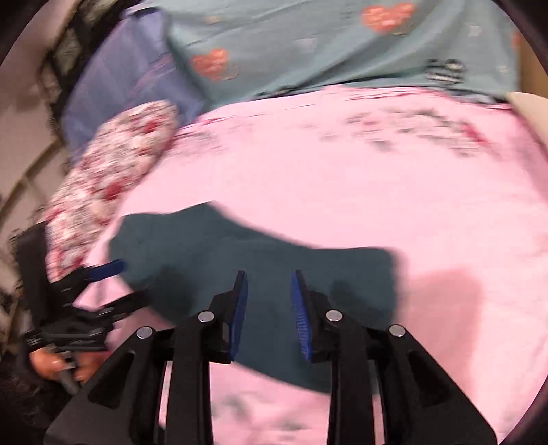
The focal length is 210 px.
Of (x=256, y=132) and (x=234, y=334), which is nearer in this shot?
(x=234, y=334)

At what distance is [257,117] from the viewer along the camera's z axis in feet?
1.788

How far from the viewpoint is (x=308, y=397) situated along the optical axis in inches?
4.75

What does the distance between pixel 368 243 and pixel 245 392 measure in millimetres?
190

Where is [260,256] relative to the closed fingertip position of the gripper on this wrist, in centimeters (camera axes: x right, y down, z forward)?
(-1.3, 0.1, 10.7)

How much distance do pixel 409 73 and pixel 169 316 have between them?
768 millimetres

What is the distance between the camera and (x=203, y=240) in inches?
11.17

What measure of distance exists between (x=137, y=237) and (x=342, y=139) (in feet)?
1.425

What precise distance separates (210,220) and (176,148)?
1.595 ft

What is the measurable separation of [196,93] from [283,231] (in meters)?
0.692

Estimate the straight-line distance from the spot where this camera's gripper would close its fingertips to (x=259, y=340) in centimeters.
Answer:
8.0

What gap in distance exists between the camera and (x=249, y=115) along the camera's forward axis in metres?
0.569

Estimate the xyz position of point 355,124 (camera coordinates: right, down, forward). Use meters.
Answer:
(0.172, -0.203, 0.373)

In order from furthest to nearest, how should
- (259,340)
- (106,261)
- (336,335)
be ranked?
(106,261) > (259,340) > (336,335)

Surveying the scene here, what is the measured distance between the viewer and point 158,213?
1.335ft

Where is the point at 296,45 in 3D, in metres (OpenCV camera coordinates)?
(0.071, -0.514, 0.444)

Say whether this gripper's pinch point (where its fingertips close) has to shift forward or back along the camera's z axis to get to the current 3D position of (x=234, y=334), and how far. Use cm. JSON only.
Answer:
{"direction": "back", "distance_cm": 5.7}

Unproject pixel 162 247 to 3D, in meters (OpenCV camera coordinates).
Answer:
(-0.176, 0.038, 0.307)

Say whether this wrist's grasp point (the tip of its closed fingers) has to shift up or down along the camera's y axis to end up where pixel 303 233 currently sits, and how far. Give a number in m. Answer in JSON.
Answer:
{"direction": "up", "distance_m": 0.025}

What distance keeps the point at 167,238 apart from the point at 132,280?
0.096 m

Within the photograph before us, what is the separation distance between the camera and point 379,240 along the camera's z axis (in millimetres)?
204

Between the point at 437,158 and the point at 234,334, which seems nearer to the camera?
the point at 234,334

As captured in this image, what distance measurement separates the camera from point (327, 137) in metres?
0.373

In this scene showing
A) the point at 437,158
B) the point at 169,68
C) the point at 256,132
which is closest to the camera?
the point at 437,158

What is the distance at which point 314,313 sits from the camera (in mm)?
83

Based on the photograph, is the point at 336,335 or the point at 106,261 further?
the point at 106,261

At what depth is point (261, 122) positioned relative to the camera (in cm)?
51.3
